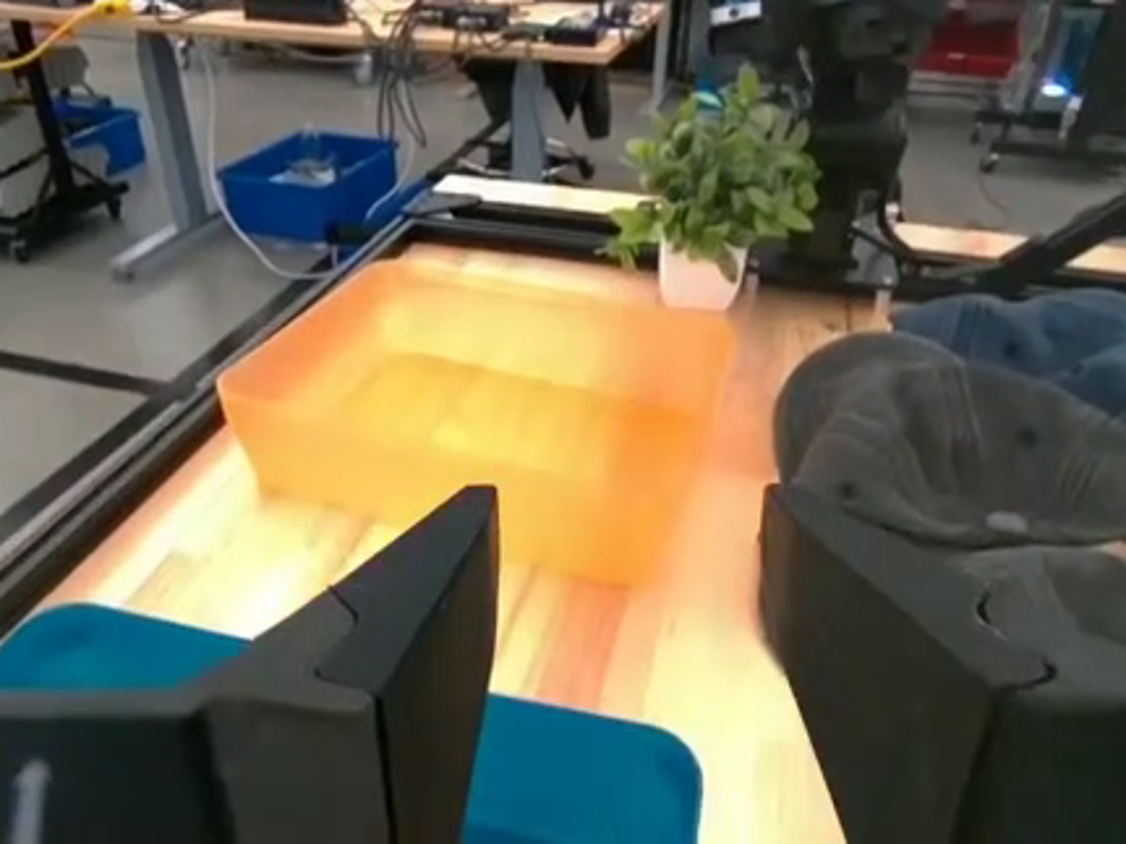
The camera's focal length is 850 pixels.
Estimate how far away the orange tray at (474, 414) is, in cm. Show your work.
True size ≈ 26.9 cm
Edge pixels: (256, 350), (698, 457)
Size in pixels = √((698 - 256)² + (457 - 350)²) = 455 px
Distance from the camera = focal length × true size / size in pixels = 850 × 26.9 / 455 = 50.3 cm
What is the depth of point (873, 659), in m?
0.075
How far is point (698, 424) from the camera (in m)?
0.543
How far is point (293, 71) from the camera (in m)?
4.498
